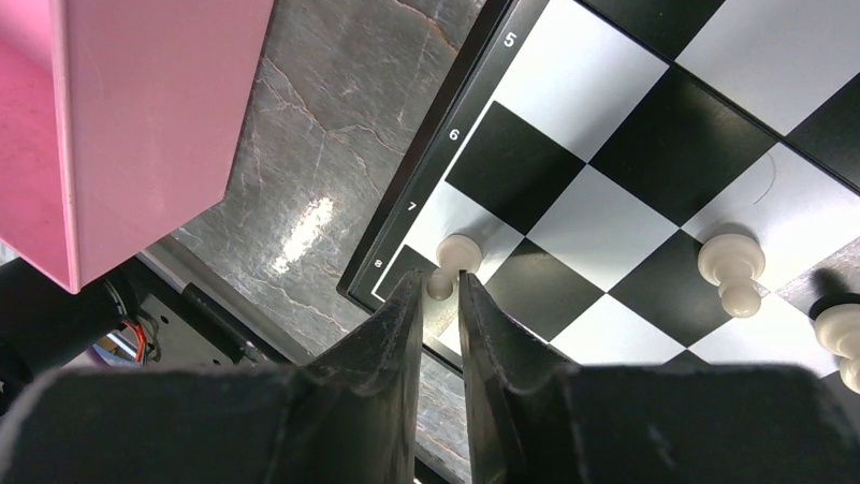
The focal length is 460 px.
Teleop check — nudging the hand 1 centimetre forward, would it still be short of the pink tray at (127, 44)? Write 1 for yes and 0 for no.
1
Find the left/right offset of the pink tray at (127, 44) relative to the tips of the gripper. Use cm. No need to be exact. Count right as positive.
-7
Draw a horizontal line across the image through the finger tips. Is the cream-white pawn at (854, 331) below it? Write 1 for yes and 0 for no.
1
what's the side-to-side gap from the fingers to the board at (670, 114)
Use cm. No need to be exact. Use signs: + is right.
6
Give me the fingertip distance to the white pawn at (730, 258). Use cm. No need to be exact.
8
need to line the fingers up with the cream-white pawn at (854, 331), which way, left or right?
right
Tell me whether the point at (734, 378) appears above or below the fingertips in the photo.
below
